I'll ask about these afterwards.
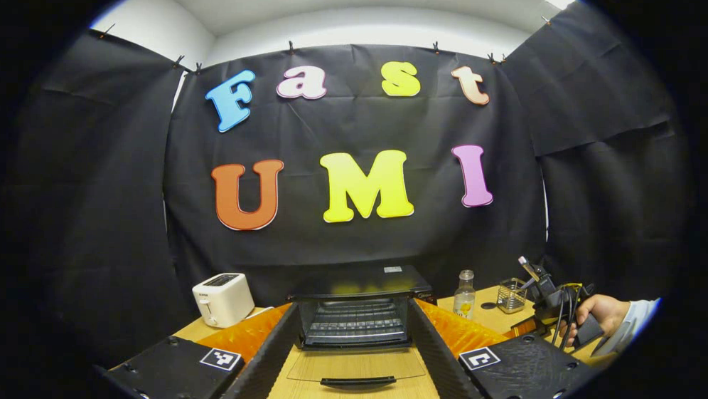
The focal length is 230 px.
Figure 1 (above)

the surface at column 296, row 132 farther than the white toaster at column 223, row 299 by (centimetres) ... 35.1
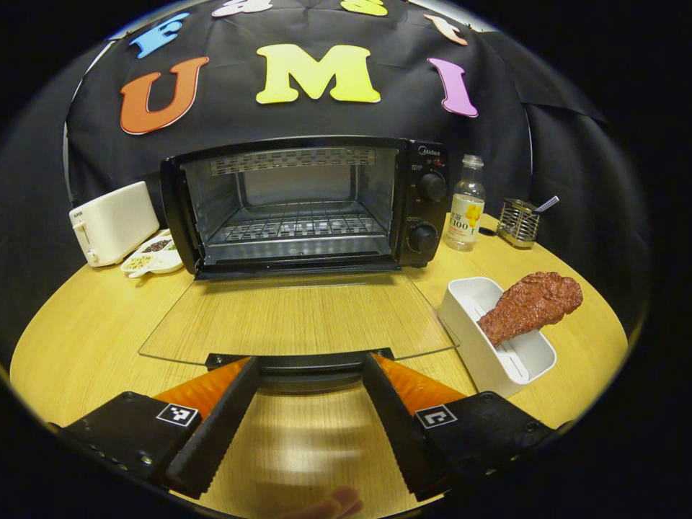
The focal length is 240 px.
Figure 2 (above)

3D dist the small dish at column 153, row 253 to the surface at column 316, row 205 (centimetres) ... 33.5
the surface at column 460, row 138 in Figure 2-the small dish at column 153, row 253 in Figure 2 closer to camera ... small dish at column 153, row 253 in Figure 2
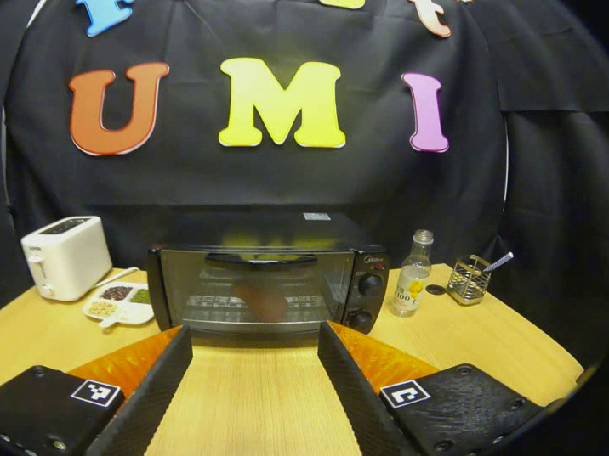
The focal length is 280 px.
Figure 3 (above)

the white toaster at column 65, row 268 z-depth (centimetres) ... 36.2
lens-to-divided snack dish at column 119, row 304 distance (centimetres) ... 40.6
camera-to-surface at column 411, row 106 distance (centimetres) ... 68.6
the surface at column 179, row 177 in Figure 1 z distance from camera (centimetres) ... 70.4
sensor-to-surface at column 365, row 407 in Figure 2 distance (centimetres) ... 14.4
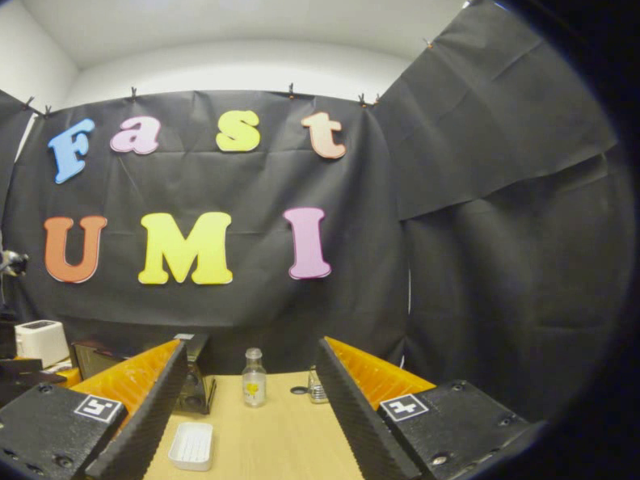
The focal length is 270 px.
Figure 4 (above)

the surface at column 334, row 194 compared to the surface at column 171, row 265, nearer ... surface at column 171, row 265
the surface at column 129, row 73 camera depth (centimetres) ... 98.6
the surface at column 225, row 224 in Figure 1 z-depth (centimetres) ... 75.8
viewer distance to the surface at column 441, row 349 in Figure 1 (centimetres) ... 7.3
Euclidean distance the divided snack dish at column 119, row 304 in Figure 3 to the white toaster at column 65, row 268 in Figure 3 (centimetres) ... 13.5
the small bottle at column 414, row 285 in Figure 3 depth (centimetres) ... 44.8
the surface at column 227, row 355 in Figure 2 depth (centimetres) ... 13.7
